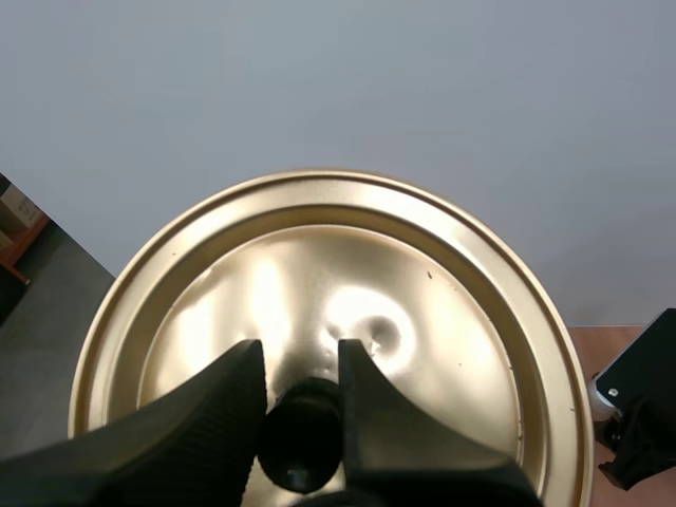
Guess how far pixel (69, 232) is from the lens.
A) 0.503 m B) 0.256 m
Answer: A)
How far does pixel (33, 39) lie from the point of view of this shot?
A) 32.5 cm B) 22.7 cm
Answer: A)
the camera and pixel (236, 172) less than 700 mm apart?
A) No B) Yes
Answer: B)
